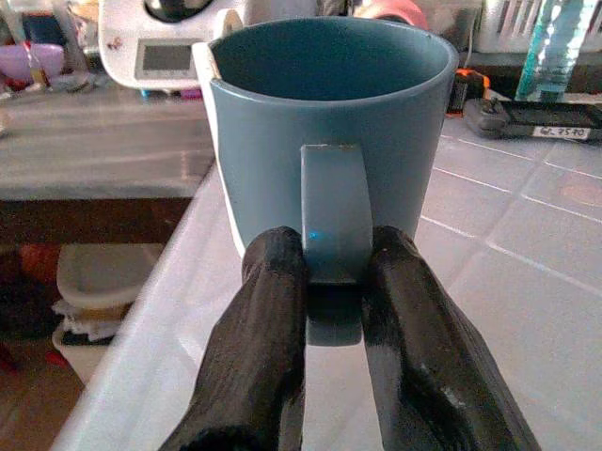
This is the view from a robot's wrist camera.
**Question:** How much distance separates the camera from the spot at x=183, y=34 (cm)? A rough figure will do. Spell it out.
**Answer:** Seventy-four centimetres.

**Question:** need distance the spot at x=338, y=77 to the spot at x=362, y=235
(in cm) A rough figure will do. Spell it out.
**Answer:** Eleven centimetres.

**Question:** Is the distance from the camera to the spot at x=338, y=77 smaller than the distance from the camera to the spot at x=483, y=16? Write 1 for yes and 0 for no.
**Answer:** 1

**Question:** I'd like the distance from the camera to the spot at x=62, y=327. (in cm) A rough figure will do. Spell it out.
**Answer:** Eighty-nine centimetres.

